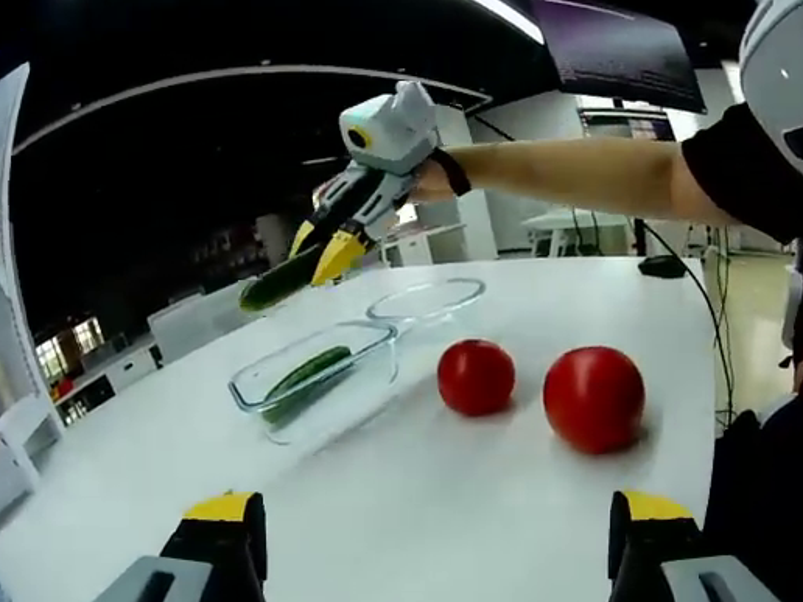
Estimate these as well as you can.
Query: With left and right reversed by mistake, which of the red tomato at (475, 367) or the dark green cucumber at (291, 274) would be picked as 'the one on the right'?
Result: the dark green cucumber
Query: With a barrier placed midway between the dark green cucumber and the red tomato at (475, 367), which side of it in the image, right or left, would the arm reach to grab the red tomato at (475, 367)?
Result: right
